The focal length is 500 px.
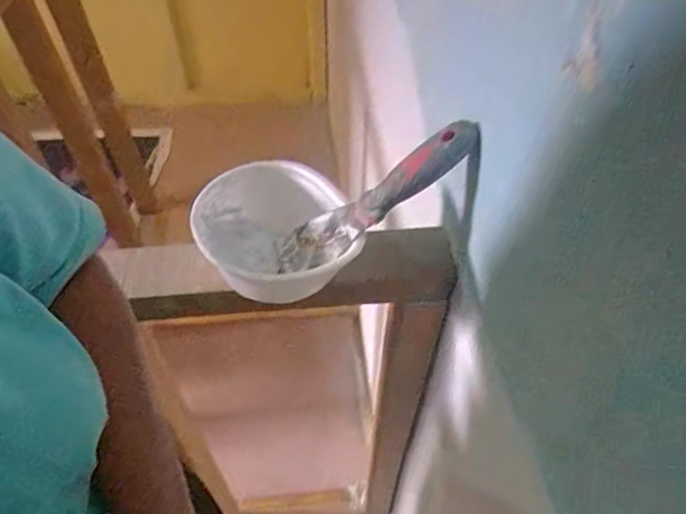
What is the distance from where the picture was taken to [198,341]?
148.8 centimetres

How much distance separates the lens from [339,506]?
1142 millimetres

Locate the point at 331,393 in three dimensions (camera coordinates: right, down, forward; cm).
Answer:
(-3.3, 37.8, 138.5)

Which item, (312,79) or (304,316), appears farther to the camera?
(312,79)

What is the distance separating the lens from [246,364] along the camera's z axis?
4.790ft

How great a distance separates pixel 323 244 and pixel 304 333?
1.04 metres

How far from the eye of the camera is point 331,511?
1163mm

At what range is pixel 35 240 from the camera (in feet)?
0.90

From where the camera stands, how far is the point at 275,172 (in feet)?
1.51

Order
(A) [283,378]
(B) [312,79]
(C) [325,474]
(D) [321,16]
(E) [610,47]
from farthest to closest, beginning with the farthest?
(B) [312,79]
(D) [321,16]
(A) [283,378]
(C) [325,474]
(E) [610,47]

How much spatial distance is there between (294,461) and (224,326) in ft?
1.42

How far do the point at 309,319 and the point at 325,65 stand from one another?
1.16 m

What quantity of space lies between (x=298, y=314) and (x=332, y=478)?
0.46m

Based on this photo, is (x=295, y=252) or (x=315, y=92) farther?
(x=315, y=92)

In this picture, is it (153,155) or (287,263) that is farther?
(153,155)

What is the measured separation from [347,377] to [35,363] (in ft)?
3.94

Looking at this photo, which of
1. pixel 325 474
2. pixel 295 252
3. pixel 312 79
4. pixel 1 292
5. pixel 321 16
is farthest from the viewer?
pixel 312 79

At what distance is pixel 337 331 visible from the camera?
140.6 cm

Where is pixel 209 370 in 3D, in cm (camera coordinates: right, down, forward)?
(-38.6, 33.0, 145.2)

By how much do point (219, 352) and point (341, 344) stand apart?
0.37 meters

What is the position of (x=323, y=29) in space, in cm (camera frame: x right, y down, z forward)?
(-7.2, -86.5, 190.7)

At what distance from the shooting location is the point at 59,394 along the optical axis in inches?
9.33

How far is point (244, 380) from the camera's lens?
4.742ft
